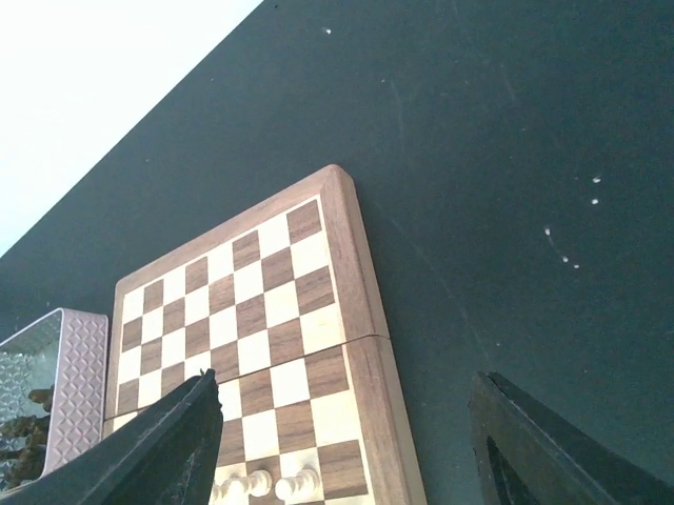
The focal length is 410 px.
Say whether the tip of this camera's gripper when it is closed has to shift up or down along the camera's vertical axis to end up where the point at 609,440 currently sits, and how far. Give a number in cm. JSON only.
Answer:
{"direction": "down", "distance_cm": 6.0}

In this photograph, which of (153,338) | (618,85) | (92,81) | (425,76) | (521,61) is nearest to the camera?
(618,85)

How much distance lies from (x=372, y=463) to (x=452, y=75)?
0.937 feet

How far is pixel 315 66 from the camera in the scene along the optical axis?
1.371ft

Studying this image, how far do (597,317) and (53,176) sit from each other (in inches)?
30.58

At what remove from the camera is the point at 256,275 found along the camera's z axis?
33.5 centimetres

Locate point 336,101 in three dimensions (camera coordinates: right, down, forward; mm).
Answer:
(3, -142, 384)

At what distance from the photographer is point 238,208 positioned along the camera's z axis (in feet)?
1.351

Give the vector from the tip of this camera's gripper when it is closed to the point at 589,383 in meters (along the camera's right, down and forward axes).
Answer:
(0.132, 0.035, 0.119)

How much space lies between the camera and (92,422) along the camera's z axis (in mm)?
413

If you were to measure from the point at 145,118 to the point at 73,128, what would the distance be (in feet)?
0.423

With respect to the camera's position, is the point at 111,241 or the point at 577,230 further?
the point at 111,241

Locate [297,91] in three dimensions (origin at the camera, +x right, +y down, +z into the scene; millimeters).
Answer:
(-36, -167, 420)

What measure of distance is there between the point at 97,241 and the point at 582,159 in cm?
56.1

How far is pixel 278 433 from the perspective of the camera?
10.94 inches

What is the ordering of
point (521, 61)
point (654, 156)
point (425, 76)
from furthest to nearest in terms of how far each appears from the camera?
point (425, 76) > point (521, 61) > point (654, 156)

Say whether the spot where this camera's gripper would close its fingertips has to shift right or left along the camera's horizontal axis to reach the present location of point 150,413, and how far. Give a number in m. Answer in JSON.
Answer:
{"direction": "left", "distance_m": 0.035}

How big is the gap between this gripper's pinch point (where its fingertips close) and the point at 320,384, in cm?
18.5

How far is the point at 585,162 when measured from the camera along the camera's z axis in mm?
250

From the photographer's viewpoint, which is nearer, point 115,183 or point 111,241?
point 111,241

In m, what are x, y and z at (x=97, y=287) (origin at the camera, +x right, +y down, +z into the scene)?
(-0.296, 0.043, 0.514)

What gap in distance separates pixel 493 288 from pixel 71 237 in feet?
1.960

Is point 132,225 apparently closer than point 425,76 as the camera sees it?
No

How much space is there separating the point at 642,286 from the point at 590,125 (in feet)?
0.346

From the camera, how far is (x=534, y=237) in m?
0.253

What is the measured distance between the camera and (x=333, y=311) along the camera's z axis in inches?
11.19

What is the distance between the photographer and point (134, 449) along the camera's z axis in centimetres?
6.0
